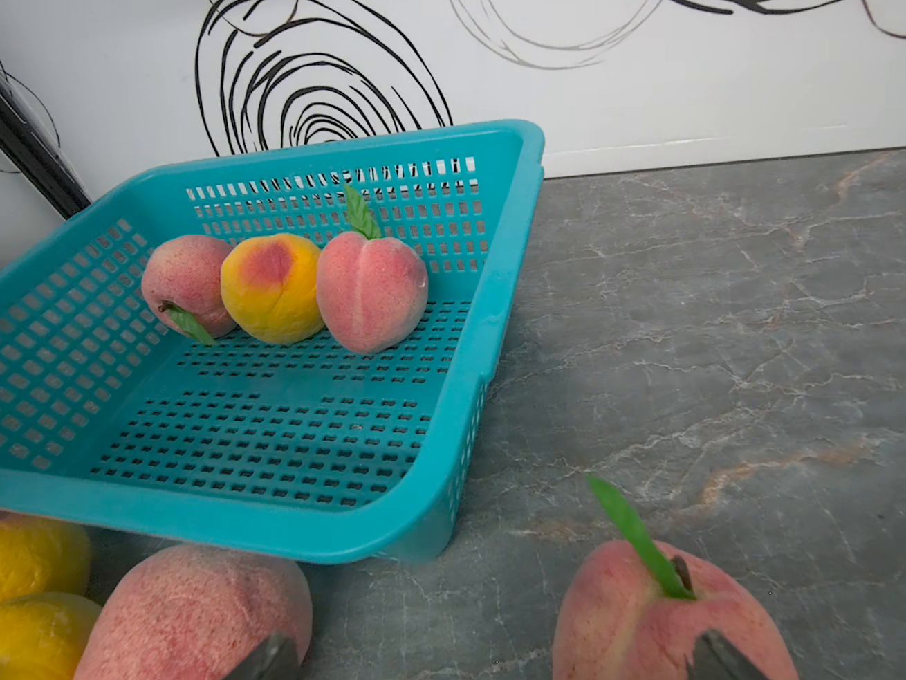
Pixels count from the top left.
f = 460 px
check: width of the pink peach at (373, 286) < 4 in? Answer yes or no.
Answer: yes
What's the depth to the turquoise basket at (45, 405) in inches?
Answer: 12.2
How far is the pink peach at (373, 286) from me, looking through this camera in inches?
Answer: 11.3
